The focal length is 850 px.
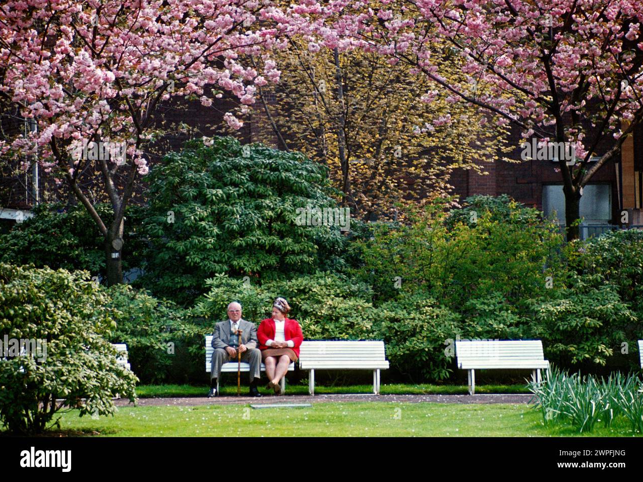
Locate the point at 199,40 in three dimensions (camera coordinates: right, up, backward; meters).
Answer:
(-2.26, 3.73, -15.82)

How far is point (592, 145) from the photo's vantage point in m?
15.3

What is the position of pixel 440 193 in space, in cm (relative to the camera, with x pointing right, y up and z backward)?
(338, 134, -2426)

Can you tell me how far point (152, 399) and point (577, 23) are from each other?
10.8 m

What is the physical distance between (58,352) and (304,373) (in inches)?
232

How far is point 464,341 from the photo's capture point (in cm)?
1320

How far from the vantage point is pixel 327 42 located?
16.6 metres

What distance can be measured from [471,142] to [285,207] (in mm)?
11600

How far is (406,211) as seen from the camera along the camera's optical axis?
17451 mm

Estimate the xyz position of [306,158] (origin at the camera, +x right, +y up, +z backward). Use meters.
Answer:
(-0.31, 1.68, -17.33)

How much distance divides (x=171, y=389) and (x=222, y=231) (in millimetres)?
3503

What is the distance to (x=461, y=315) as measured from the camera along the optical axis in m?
14.5

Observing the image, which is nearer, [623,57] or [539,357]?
[539,357]

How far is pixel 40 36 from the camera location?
15250mm

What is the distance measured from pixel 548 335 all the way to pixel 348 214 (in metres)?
5.03

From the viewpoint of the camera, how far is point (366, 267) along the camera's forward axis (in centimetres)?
1583

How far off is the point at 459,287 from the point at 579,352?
2.42 metres

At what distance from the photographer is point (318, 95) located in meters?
22.8

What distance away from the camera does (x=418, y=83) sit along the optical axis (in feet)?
75.3
